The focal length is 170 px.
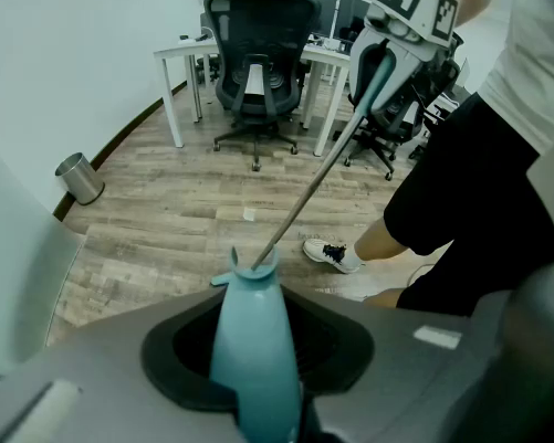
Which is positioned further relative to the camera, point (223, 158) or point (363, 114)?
point (223, 158)

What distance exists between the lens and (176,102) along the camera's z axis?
5.471 ft

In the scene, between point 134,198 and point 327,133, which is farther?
point 327,133

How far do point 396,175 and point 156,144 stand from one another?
2.215 meters

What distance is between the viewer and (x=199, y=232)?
78.8cm

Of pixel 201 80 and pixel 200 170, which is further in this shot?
pixel 201 80

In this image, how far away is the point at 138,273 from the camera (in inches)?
24.15

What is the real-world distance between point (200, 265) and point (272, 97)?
0.946 m

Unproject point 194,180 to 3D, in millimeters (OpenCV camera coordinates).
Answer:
(-535, -262, 965)

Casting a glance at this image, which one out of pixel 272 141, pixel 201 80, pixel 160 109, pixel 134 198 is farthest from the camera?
pixel 201 80

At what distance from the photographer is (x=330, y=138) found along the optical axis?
151.5 cm

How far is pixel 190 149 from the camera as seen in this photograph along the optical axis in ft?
3.711

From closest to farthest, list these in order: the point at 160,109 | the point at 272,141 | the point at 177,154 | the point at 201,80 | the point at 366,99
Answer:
the point at 366,99 < the point at 177,154 < the point at 272,141 < the point at 160,109 < the point at 201,80

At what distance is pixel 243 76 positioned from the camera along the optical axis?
663 mm

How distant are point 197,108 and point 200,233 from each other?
4.426ft

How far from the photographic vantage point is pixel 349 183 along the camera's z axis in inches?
46.86

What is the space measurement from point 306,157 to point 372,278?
0.971m

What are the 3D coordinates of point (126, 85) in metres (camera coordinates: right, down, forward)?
(-1.443, -1.331, 0.900)

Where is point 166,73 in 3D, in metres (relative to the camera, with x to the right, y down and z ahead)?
(-0.663, -0.924, 0.651)

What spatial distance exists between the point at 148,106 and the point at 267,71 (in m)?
1.764

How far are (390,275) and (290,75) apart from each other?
4.031 ft

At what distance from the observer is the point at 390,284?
815 millimetres

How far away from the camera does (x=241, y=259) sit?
763 mm
